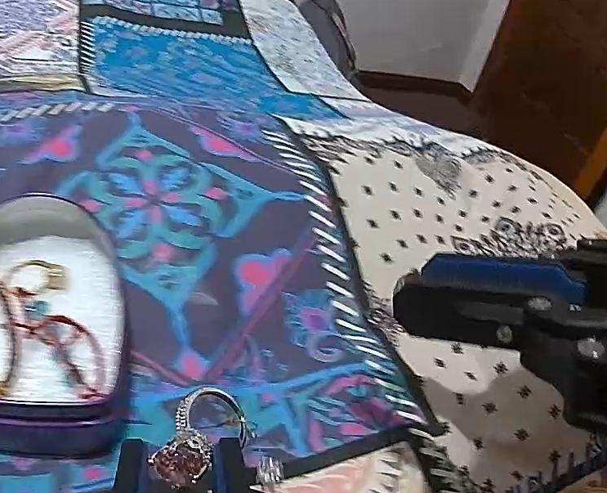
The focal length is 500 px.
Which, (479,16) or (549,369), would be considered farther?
(479,16)

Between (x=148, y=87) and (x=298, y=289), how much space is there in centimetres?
30.2

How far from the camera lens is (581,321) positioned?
0.368ft

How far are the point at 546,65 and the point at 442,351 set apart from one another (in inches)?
77.44

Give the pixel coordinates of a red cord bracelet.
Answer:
(51, 334)

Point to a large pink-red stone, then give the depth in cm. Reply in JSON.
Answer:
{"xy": [182, 460], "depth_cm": 11.0}

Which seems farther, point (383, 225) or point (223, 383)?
point (383, 225)

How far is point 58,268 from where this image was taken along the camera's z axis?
0.171 m

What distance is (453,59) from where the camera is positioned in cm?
210.2

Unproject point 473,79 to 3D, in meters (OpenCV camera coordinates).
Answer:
(0.808, -0.775, 2.146)

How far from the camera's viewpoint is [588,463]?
20.6 centimetres

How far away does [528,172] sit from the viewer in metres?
0.383

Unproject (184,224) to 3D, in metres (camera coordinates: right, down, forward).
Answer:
(-0.056, -0.011, 0.234)

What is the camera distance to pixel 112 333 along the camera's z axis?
151mm

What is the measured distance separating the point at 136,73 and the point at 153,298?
36.3 cm

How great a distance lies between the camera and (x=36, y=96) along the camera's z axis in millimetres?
284

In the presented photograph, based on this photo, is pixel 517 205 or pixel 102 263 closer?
pixel 102 263

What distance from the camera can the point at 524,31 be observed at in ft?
6.025

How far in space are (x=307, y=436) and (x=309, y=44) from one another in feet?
2.055
